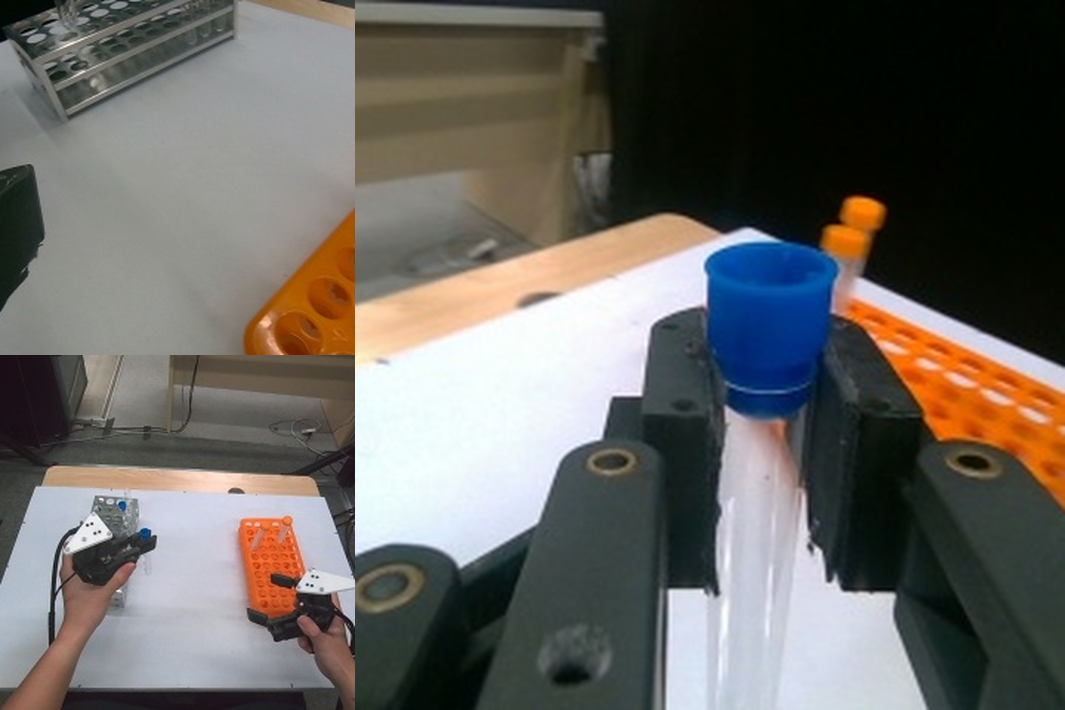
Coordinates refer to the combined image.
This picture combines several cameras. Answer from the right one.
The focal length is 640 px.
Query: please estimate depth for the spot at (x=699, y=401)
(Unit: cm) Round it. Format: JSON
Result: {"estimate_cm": 8}
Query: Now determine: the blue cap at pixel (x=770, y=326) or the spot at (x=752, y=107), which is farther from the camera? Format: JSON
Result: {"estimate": "spot at (x=752, y=107)"}
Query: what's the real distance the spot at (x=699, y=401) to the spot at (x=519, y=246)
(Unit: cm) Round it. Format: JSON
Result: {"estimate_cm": 205}
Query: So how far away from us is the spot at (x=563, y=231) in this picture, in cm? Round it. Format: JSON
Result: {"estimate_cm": 193}
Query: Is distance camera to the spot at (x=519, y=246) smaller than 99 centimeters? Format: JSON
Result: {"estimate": false}
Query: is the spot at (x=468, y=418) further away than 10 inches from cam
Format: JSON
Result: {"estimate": true}
